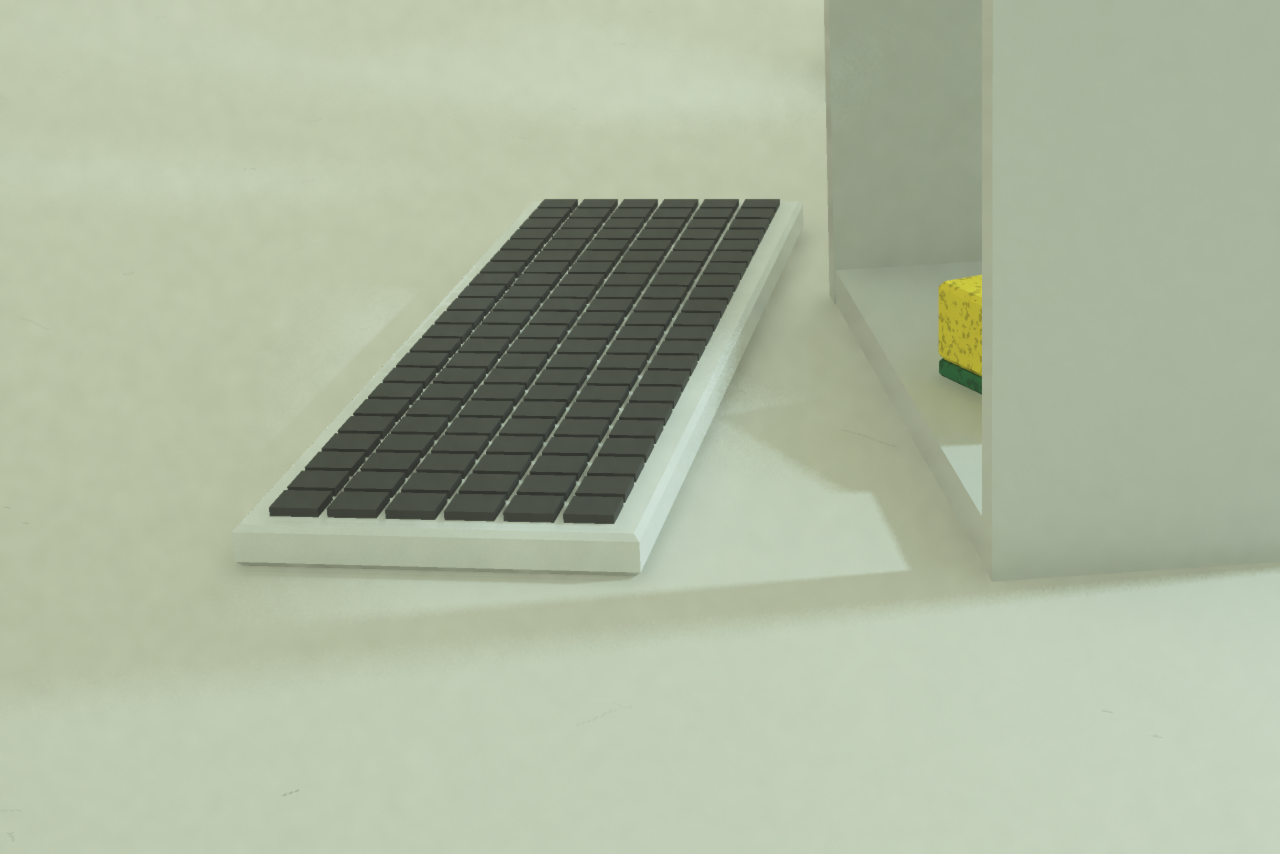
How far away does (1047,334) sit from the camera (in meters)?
0.738

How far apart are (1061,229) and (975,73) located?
1.036 feet

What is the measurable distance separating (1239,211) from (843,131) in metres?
0.322

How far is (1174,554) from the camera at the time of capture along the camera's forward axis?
763 mm

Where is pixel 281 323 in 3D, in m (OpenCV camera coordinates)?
(-0.151, -0.044, 1.065)

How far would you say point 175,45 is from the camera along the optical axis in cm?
174.5

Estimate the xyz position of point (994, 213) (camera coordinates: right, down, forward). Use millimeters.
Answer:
(101, -61, 725)

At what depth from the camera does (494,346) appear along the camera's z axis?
959mm

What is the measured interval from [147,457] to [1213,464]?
1.241 feet

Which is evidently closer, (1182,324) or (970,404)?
(1182,324)

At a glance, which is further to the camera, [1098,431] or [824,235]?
[824,235]

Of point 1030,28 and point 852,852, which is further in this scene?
point 1030,28

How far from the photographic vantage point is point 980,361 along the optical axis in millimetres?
881

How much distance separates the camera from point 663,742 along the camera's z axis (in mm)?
665

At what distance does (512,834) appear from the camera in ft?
2.033

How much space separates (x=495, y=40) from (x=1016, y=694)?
3.596 ft

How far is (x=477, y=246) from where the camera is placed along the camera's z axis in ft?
3.857
